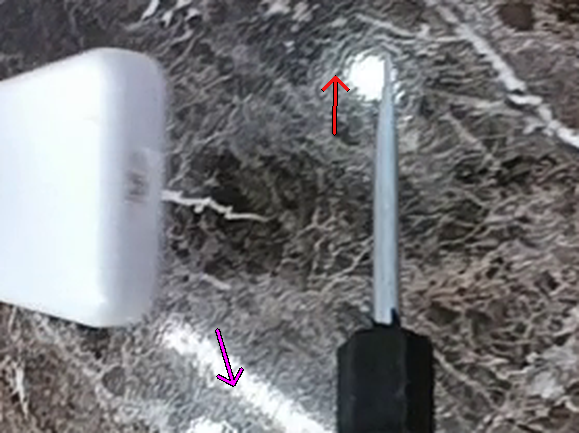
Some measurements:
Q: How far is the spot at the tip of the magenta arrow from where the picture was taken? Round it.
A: The distance from the camera to the spot at the tip of the magenta arrow is 12 in.
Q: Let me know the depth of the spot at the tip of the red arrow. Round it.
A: The distance between the lens and the spot at the tip of the red arrow is 12 in.
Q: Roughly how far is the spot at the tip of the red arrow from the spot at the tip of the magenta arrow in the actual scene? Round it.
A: A straight line from the spot at the tip of the red arrow to the spot at the tip of the magenta arrow would be 6 in long.
